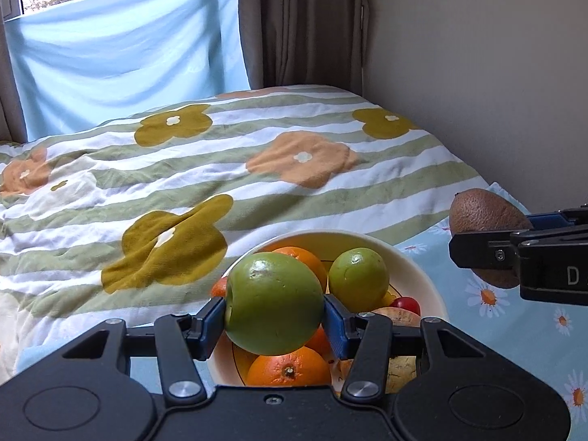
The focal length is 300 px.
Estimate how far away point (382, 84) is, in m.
1.164
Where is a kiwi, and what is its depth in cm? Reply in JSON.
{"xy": [477, 209], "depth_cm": 13.3}
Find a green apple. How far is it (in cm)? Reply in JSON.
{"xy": [275, 295], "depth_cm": 12.5}
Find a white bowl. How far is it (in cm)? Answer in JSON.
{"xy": [410, 281], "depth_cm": 25.6}
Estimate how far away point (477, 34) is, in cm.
62.7
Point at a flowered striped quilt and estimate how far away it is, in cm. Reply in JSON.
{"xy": [126, 217], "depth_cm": 64.4}
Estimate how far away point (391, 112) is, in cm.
97.7
